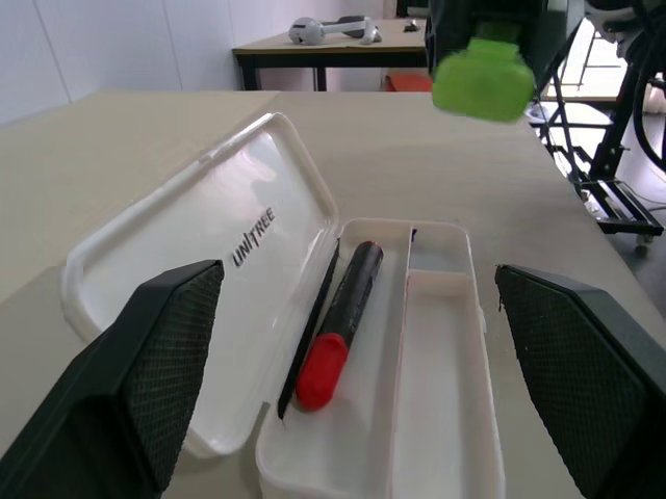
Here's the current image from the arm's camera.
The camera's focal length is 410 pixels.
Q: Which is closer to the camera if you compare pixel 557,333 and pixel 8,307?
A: Pixel 557,333 is closer.
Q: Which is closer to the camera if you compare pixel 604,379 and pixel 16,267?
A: Pixel 604,379 is closer.
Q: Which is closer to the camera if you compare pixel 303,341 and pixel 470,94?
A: Pixel 470,94 is closer.
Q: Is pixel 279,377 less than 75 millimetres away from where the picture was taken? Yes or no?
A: no
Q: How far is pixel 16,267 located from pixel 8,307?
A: The distance is about 53 millimetres.
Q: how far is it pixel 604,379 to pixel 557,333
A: About 13 millimetres apart.
